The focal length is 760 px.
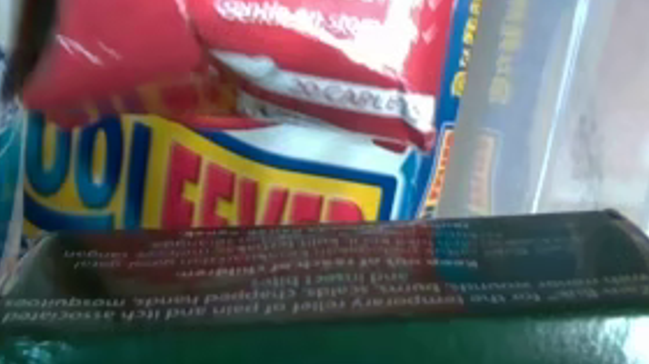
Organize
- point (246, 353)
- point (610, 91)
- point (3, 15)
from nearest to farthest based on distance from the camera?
point (246, 353), point (3, 15), point (610, 91)

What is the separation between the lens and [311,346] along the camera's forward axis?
59 millimetres

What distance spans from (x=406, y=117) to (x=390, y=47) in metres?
0.01

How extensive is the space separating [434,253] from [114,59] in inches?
2.61

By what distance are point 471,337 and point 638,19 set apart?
146 millimetres

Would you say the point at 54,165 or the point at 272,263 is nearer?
the point at 272,263

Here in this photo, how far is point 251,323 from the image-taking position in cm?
6.0

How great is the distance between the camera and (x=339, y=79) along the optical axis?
0.391 feet

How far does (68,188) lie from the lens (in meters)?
0.13

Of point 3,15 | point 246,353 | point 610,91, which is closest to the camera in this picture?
point 246,353

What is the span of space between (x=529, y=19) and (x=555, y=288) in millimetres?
130

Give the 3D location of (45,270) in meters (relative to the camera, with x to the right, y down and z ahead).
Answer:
(-0.026, 0.008, 0.070)

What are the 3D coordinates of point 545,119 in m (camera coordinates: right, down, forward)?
(0.054, -0.015, 0.186)

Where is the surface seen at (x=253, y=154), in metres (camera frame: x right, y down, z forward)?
(-0.012, -0.004, 0.128)

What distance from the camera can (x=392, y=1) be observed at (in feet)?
0.38

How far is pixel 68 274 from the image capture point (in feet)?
0.23

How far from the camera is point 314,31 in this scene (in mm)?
116

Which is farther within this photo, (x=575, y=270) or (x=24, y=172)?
(x=24, y=172)

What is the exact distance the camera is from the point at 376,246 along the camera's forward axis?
0.07 metres

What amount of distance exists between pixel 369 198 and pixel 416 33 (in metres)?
0.03

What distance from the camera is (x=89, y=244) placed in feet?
0.25

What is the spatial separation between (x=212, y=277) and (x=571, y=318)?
0.103 feet

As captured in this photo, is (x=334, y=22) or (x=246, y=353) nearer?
(x=246, y=353)
